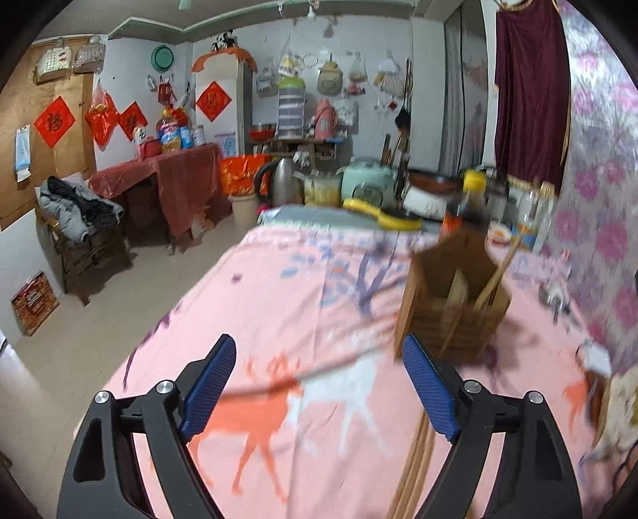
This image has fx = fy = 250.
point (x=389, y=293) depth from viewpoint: 47.8 cm.
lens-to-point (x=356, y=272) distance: 54.4 cm.
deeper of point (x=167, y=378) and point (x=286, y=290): Point (x=286, y=290).
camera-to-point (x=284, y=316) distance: 42.1 cm.
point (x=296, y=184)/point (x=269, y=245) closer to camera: Point (x=269, y=245).
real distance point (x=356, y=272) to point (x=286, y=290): 16.3 cm.
